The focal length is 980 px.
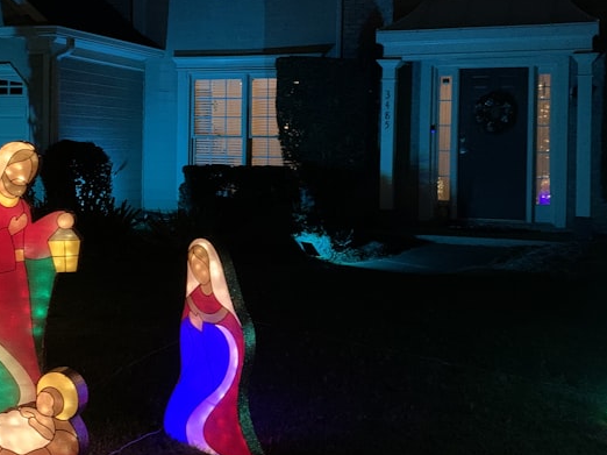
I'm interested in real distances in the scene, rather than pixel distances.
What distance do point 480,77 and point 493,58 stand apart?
1.18ft

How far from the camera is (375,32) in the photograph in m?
13.5

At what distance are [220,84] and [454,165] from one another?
3.97 meters

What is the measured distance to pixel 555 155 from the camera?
12.9 metres

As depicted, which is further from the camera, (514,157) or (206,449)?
(514,157)

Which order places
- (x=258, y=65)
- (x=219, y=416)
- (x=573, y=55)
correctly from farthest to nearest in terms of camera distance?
(x=258, y=65)
(x=573, y=55)
(x=219, y=416)

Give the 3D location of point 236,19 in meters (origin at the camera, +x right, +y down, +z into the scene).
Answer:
(-1.02, -3.16, 14.72)

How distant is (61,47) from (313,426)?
9.42 m

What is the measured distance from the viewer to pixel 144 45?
48.8 ft

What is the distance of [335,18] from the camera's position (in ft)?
45.9

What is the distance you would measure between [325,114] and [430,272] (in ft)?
10.9

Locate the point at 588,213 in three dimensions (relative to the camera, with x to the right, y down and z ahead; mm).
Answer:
(3605, -184, 12596)

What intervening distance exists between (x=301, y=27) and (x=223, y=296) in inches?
400

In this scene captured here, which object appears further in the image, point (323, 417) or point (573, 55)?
point (573, 55)

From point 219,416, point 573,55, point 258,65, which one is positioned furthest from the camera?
point 258,65

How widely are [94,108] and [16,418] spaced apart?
1064cm

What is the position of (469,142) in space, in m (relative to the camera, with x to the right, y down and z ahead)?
(2.26, -1.16, 13.44)

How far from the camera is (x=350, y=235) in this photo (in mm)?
11919

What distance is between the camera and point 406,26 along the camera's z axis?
1279cm

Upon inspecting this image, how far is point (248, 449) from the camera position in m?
4.70

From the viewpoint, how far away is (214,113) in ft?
49.9

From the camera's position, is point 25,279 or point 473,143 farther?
point 473,143

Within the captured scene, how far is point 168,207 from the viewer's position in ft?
51.1
